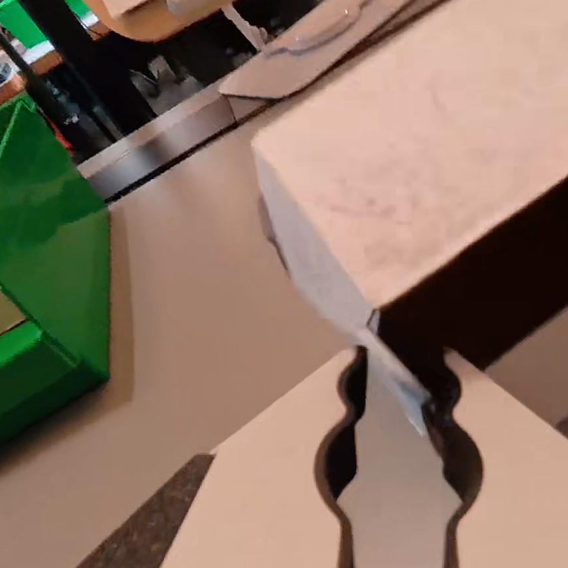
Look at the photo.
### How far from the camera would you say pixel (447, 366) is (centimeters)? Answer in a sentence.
It's 11.7 cm away.

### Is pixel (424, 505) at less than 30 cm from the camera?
yes

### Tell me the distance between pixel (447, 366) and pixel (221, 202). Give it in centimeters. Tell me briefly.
Best guess: 36.3 cm.

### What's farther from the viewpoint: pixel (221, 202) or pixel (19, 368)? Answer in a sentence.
Pixel (221, 202) is farther.

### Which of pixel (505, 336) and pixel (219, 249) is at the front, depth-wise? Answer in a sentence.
Pixel (505, 336) is closer.

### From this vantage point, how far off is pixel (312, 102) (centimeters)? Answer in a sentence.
It's 13.0 cm away.

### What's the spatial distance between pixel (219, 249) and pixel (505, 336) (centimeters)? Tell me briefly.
About 28.3 cm apart.

